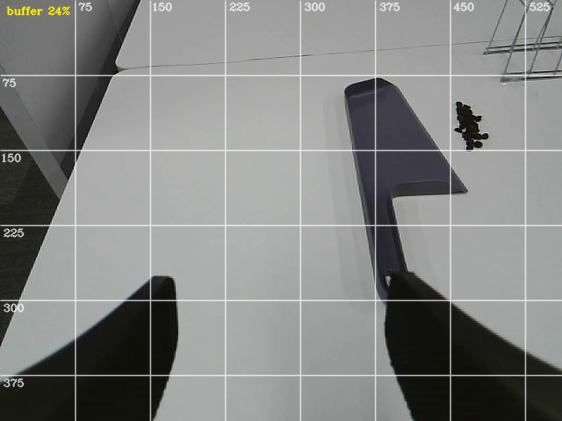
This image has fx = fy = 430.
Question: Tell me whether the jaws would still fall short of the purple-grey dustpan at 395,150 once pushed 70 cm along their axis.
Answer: no

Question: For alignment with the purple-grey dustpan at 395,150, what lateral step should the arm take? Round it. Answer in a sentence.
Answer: Measured sideways from the fingers, the position of the purple-grey dustpan at 395,150 is 15 cm right.

